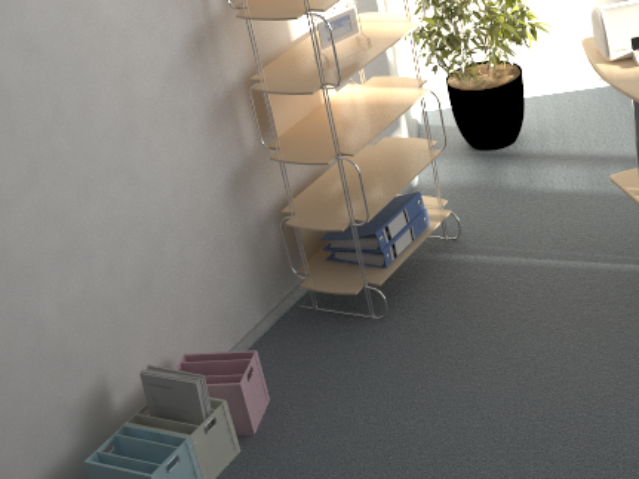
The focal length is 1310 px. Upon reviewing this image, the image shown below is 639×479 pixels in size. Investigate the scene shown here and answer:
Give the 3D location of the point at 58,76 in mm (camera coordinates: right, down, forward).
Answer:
(-720, -454, 3784)

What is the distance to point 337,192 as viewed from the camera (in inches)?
184

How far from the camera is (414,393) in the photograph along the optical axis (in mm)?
4167

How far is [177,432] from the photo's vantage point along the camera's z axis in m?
3.98

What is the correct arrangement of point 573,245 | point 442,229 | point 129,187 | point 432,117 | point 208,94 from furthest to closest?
point 432,117, point 442,229, point 573,245, point 208,94, point 129,187

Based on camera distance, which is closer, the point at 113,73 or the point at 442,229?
the point at 113,73

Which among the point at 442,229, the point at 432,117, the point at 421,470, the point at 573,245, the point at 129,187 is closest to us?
the point at 421,470

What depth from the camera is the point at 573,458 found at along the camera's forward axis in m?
3.71

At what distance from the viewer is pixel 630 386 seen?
396 cm

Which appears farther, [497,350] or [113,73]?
[497,350]

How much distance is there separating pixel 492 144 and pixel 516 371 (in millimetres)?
1685

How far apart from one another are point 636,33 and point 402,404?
4.76 ft

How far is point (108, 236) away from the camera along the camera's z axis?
4018 millimetres

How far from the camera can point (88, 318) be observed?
157 inches

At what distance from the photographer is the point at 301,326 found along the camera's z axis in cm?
467

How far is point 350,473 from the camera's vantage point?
387 cm

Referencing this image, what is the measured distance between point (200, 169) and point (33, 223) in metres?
0.74

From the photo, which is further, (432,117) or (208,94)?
(432,117)

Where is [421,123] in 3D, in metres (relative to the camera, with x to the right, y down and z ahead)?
(0.47, -0.53, 6.06)

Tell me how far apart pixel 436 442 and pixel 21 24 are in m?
1.67

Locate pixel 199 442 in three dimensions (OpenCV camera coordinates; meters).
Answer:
(-0.35, 0.60, 3.91)

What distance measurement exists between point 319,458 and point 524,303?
991mm

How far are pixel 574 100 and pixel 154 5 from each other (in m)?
2.51
